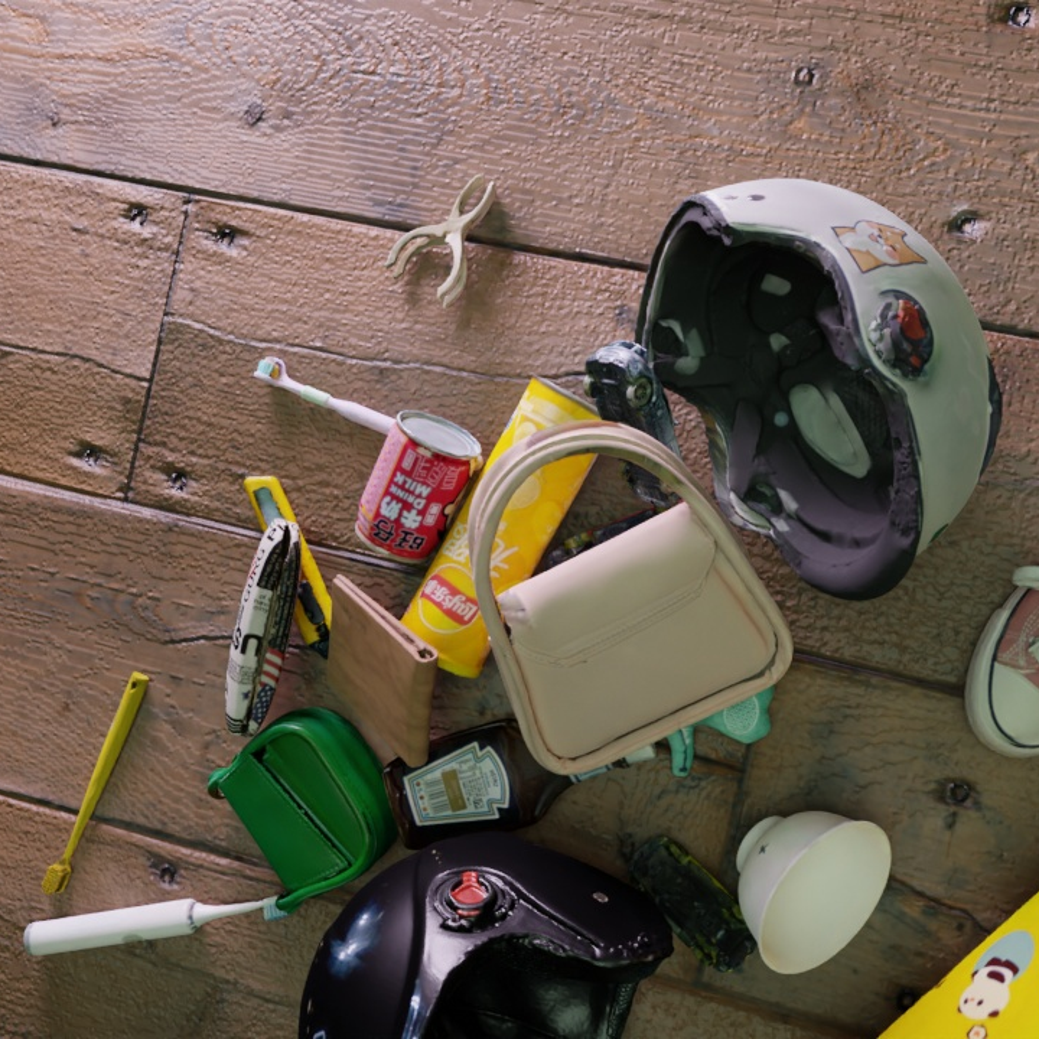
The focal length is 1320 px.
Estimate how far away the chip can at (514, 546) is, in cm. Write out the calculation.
Opposite edges: (584, 400), (440, 668)
Actual size across the line of sight: about 21.9 cm
Size in the image = sqrt((584 - 440)^2 + (668 - 400)^2) = 304 px
Distance = focal length * actual size / size in the image = 1320 * 21.9 / 304 = 95.1 cm
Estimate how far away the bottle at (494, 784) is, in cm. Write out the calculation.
Opposite edges: (399, 832), (582, 780)
Actual size across the line of sight: about 13.8 cm
Size in the image = sqrt((582 - 399)^2 + (832 - 780)^2) = 190 px
Distance = focal length * actual size / size in the image = 1320 * 13.8 / 190 = 95.9 cm
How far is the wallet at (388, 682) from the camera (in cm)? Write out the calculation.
Opposite edges: (336, 575), (420, 765)
Actual size across the line of sight: about 14.9 cm
Size in the image = sqrt((420 - 336)^2 + (765 - 575)^2) = 208 px
Distance = focal length * actual size / size in the image = 1320 * 14.9 / 208 = 94.6 cm
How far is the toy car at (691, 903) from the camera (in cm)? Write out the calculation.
Opposite edges: (641, 842), (742, 965)
Actual size across the line of sight: about 11.3 cm
Size in the image = sqrt((742 - 641)^2 + (965 - 842)^2) = 159 px
Distance = focal length * actual size / size in the image = 1320 * 11.3 / 159 = 93.8 cm
